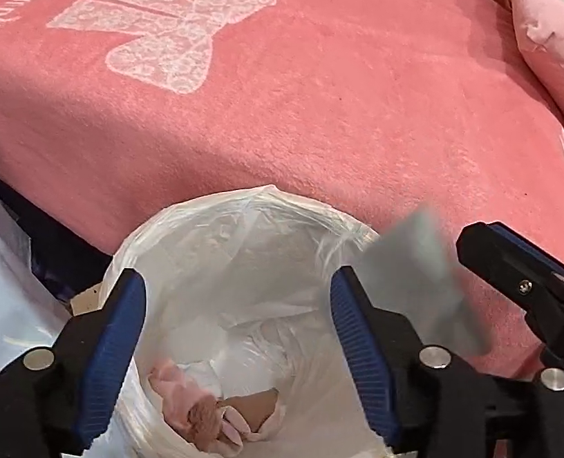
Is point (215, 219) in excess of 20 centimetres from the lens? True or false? True
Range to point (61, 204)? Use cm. 47.3
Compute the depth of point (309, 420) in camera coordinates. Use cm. 43.1
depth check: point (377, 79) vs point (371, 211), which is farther point (377, 79)
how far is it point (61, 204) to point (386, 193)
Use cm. 37.7
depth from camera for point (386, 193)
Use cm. 36.0
